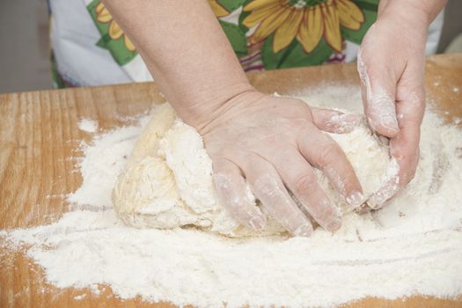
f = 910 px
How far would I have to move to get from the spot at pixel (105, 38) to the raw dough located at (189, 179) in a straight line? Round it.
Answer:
11 inches.
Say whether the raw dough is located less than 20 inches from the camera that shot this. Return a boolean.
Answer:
False
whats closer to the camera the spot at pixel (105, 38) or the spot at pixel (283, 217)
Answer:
The spot at pixel (283, 217).
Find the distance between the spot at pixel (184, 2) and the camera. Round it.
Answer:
36 inches.
